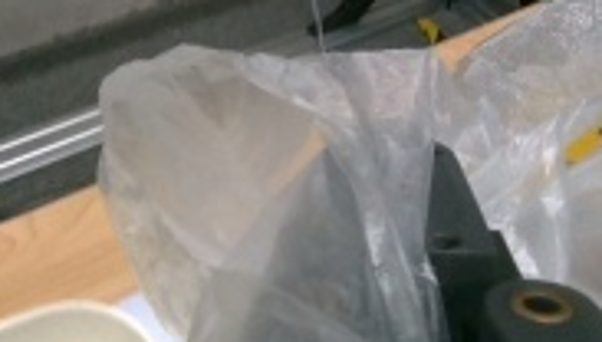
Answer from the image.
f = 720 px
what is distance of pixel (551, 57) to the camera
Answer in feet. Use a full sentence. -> The range from the camera to pixel (551, 57) is 0.6 ft.
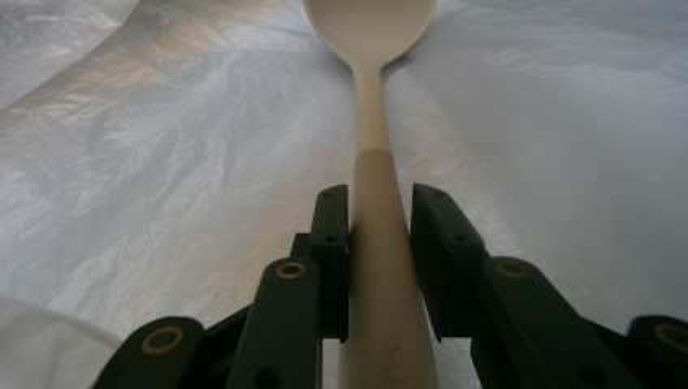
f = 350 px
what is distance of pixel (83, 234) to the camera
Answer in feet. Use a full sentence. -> The range from the camera to pixel (83, 234) is 0.5 ft.
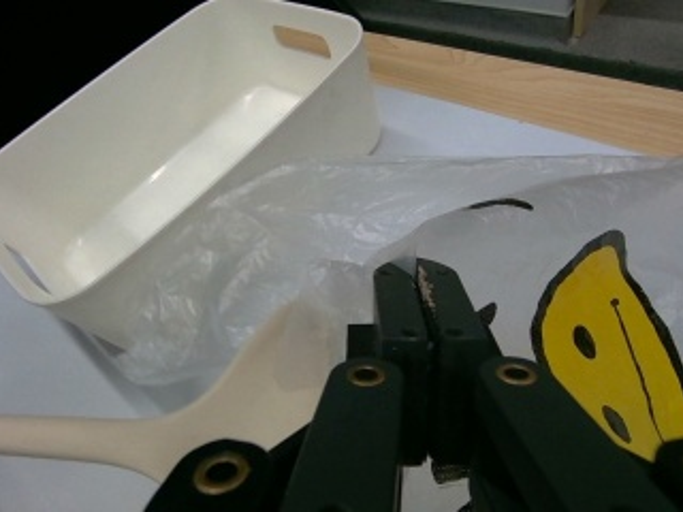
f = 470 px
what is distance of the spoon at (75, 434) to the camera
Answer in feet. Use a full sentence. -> The range from the camera to the spoon at (75, 434) is 0.5 ft.
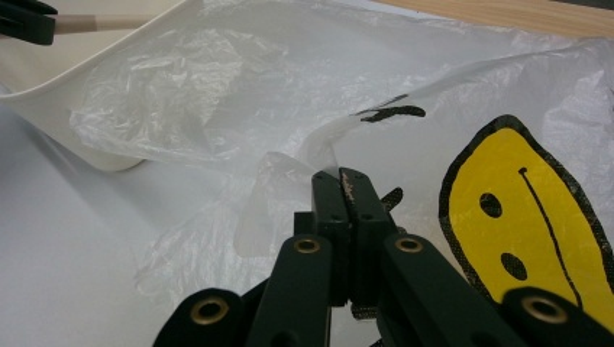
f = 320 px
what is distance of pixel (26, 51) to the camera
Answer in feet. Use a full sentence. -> The range from the camera to pixel (26, 51) is 1.0 ft.
